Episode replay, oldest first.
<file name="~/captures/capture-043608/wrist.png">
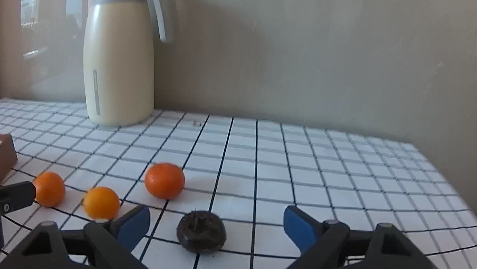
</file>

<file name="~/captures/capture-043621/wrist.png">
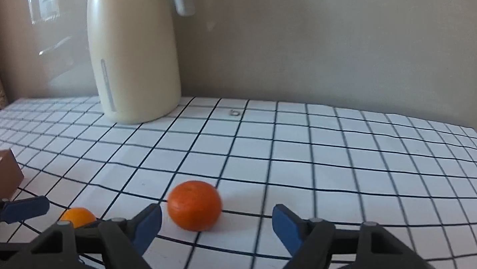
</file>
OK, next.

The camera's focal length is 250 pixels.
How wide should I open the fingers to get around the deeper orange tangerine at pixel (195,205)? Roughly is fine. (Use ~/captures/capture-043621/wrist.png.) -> 2 in
